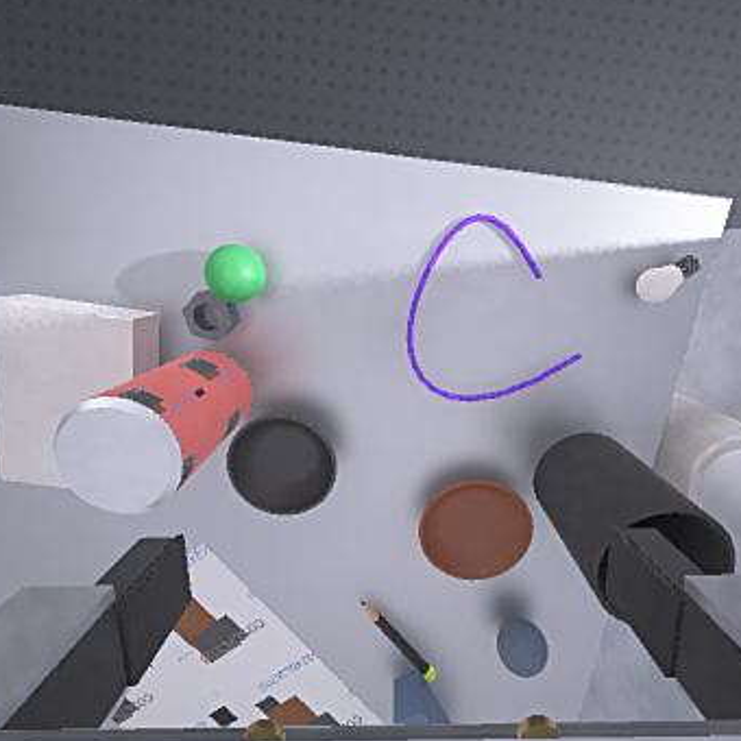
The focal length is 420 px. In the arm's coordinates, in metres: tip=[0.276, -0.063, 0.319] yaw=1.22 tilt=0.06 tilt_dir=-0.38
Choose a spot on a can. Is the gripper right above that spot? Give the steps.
Can: pixel (151, 432)
Going straight down, the gripper lands at: (393, 362)
Error right in the picture ≈ -0.121 m
Error up in the picture ≈ -0.005 m
Picture right, in the arm's axes = (cos(yaw), sin(yaw)) = (cos(1.22), sin(1.22)) = (0.344, 0.939)
Picture up, in the arm's axes = (-sin(yaw), cos(yaw)) = (-0.939, 0.344)
Move = error right × picture right + error up × picture up = -0.121 × (0.344, 0.939) + (-0.005) × (-0.939, 0.344) = (-0.037, -0.115) m
New position = tip + move = (0.276, -0.063) + (-0.037, -0.115) = (0.239, -0.178) m
Length of the move = √((-0.037)² + (-0.115)²) = 0.121 m
Lined up (within 0.02 m)? 0.121 ≥ 0.02, so no
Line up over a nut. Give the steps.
Nut: pixel (203, 323)
Going straight down, the gripper lands at: (393, 362)
Error right in the picture ≈ -0.140 m
Error up in the picture ≈ 0.034 m
Picture right, in the arm's axes = (cos(yaw), sin(yaw)) = (cos(1.22), sin(1.22)) = (0.344, 0.939)
Picture up, in the arm's axes = (-sin(yaw), cos(yaw)) = (-0.939, 0.344)
Move = error right × picture right + error up × picture up = -0.140 × (0.344, 0.939) + 0.034 × (-0.939, 0.344) = (-0.080, -0.120) m
New position = tip + move = (0.276, -0.063) + (-0.080, -0.120) = (0.196, -0.183) m
Length of the move = √((-0.080)² + (-0.120)²) = 0.144 m
Already lined up (within 0.02 m)? 0.144 ≥ 0.02, so no
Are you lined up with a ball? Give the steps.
Ball: pixel (234, 273)
Going straight down, the gripper lands at: (393, 362)
Error right in the picture ≈ -0.101 m
Error up in the picture ≈ 0.070 m
Picture right, in the arm's axes = (cos(yaw), sin(yaw)) = (cos(1.22), sin(1.22)) = (0.344, 0.939)
Picture up, in the arm's axes = (-sin(yaw), cos(yaw)) = (-0.939, 0.344)
Move = error right × picture right + error up × picture up = -0.101 × (0.344, 0.939) + 0.070 × (-0.939, 0.344) = (-0.100, -0.071) m
New position = tip + move = (0.276, -0.063) + (-0.100, -0.071) = (0.176, -0.134) m
Length of the move = √((-0.100)² + (-0.071)²) = 0.123 m
Lined up (within 0.02 m)? 0.123 ≥ 0.02, so no
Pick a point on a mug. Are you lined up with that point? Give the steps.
Mug: pixel (620, 495)
Going straight down, the gripper lands at: (393, 362)
Error right in the picture ≈ 0.137 m
Error up in the picture ≈ -0.066 m
Picture right, in the arm's axes = (cos(yaw), sin(yaw)) = (cos(1.22), sin(1.22)) = (0.344, 0.939)
Picture up, in the arm's axes = (-sin(yaw), cos(yaw)) = (-0.939, 0.344)
Move = error right × picture right + error up × picture up = 0.137 × (0.344, 0.939) + (-0.066) × (-0.939, 0.344) = (0.109, 0.106) m
New position = tip + move = (0.276, -0.063) + (0.109, 0.106) = (0.385, 0.043) m
Length of the move = √(0.109² + 0.106²) = 0.152 m
Lined up (within 0.02 m)? 0.152 ≥ 0.02, so no
